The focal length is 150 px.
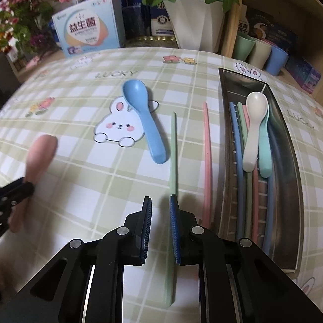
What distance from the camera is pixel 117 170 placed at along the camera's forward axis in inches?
6.44

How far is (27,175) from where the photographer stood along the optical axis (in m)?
0.146

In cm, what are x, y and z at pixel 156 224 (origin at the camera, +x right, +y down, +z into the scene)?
(-0.5, 5.9, 13.5)

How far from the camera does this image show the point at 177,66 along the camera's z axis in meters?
0.283

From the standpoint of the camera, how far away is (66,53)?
43.8 cm

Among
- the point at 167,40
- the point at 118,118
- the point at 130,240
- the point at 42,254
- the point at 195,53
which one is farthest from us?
the point at 167,40

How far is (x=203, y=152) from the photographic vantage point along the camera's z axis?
0.174 meters

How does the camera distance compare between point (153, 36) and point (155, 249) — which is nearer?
point (155, 249)

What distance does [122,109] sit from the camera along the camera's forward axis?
8.34 inches

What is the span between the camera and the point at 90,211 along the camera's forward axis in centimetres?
14.0

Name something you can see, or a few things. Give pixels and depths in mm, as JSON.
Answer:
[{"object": "worktop", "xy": [88, 174], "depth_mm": 161}, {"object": "green chopstick", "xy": [173, 154], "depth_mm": 172}]

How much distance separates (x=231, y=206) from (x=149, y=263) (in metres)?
0.097

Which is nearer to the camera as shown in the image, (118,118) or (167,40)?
(118,118)

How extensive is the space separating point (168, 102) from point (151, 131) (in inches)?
3.02

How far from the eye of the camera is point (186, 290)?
102mm

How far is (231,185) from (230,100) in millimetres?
174

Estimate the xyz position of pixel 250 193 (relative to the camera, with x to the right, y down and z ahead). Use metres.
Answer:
(0.096, 0.033, 0.144)

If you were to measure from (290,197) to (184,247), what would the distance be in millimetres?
141
